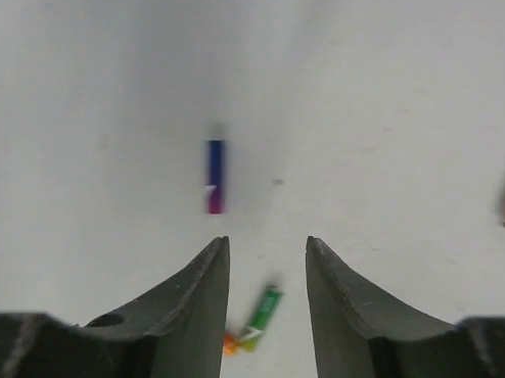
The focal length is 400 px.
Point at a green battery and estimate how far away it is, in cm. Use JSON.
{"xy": [271, 295], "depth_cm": 24.3}
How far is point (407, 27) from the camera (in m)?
0.228
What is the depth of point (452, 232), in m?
0.248
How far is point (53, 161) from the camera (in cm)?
23.3
